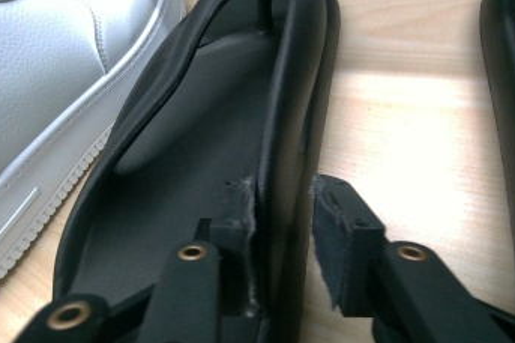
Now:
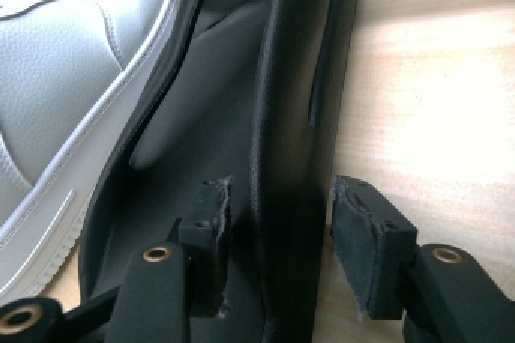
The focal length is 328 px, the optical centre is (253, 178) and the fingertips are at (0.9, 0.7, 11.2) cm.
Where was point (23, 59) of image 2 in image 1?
[6, 46]
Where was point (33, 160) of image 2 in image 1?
[0, 152]
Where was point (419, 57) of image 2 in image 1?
[385, 106]
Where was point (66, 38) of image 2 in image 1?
[53, 33]
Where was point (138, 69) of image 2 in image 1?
[122, 75]
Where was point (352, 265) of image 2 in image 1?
[326, 263]
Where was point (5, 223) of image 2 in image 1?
out of view
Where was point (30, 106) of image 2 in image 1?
[7, 95]
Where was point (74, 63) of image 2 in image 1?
[58, 60]
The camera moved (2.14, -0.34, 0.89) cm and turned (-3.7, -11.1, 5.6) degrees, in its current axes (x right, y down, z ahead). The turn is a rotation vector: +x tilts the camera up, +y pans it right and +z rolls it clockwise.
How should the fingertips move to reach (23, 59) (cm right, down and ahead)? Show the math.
Match in image 1: (6, 46)
Lens distortion: small
With the camera's turn undone = (6, 46) rotated by (3.7, 11.1, -5.6) degrees = (78, 58)
Shift in x = 78 - 23 = 55 px
Pixels from centre = 78 - 253 = -175 px
Depth = (focal length × move right - pixels from centre × move ahead) / shift = (328 × 2.14 - (-175) × 0.89) / 55 = (701.92 - (-155.75)) / 55 = 857.67 / 55 = 15.6 cm
Right of the camera ≈ -11.1 cm
Down from the camera ≈ -5.7 cm
Offset = (right, down, depth) - fingertips = (-11.1, -5.7, 15.6) - (0.9, 0.7, 11.2) = (-12.0, -6.4, 4.4) cm
If I closed now, would that point be between the fingertips? no
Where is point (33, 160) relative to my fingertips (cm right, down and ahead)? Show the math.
Match in image 1: (0, 152)
Lens distortion: small
With the camera's turn undone = (0, 152) rotated by (3.7, 11.1, -5.6) degrees = (86, 154)
Shift in x = 86 - 33 = 53 px
Pixels from centre = 86 - 253 = -167 px
Depth = (focal length × move right - pixels from centre × move ahead) / shift = (328 × 2.14 - (-167) × 0.89) / 53 = (701.92 - (-148.63)) / 53 = 850.55 / 53 = 16.0 cm
Right of the camera = (x - centre x) × depth / focal length = (33 - 253) × 16.0 / 328 = -10.7 cm
Down from the camera = (y - centre y) × depth / focal length = (160 - 178) × 16.0 / 328 = -0.9 cm
Offset = (right, down, depth) - fingertips = (-10.7, -0.9, 16.0) - (0.9, 0.7, 11.2) = (-11.6, -1.6, 4.8) cm
If I closed now, would that point be between the fingertips? no
